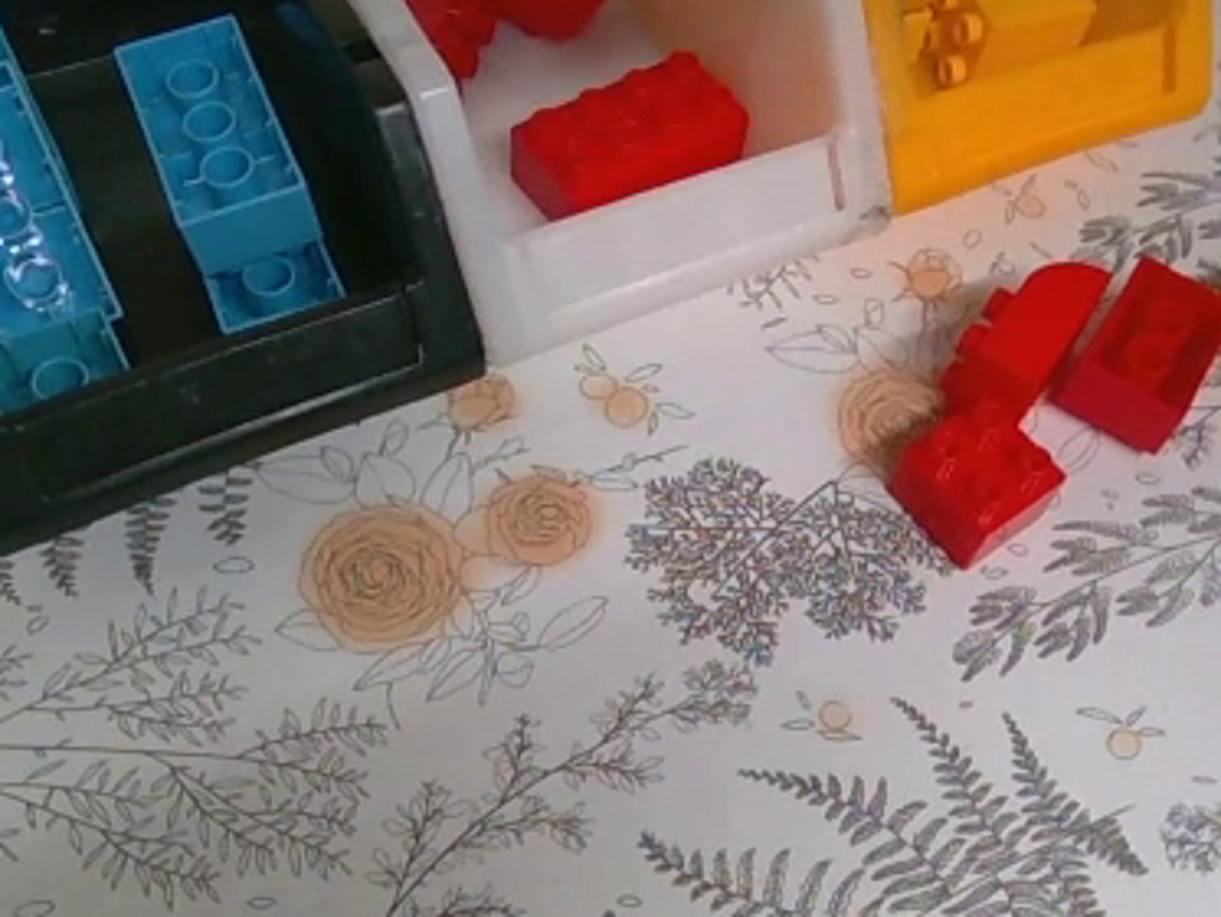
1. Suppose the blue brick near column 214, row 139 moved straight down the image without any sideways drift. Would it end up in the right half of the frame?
no
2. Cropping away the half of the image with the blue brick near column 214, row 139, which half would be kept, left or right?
right
